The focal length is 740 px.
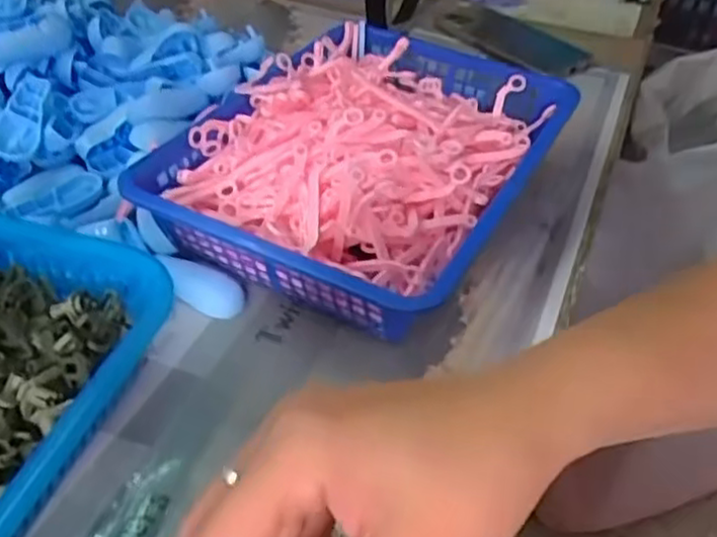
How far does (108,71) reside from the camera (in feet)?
2.044

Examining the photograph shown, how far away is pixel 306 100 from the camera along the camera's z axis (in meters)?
0.494

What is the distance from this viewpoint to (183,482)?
0.370 metres

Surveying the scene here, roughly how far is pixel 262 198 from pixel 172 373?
0.389ft

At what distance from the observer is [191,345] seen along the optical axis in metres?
0.440

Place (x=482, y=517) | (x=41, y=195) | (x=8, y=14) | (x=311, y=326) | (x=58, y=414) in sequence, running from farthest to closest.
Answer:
(x=8, y=14) > (x=41, y=195) > (x=311, y=326) > (x=58, y=414) > (x=482, y=517)

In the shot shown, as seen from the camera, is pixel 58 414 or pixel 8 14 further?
pixel 8 14

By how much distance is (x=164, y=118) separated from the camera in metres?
0.561

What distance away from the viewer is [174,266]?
46.3 centimetres

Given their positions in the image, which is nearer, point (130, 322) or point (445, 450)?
point (445, 450)

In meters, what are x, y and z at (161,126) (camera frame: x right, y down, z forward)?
(-0.142, -0.103, 0.537)

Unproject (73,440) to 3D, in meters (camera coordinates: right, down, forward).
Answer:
(-0.131, 0.079, 0.344)

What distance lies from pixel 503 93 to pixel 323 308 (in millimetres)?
249

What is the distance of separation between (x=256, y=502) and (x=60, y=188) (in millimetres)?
387

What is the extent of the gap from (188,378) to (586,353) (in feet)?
0.815

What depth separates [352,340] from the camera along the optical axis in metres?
0.440

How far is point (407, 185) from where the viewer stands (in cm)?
47.3

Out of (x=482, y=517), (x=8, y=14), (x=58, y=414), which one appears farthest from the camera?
(x=8, y=14)

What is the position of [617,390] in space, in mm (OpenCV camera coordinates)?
(85, 40, 241)

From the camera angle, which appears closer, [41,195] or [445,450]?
[445,450]

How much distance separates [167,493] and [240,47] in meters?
0.387

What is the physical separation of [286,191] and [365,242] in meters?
0.058

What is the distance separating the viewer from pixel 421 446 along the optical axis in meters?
0.214
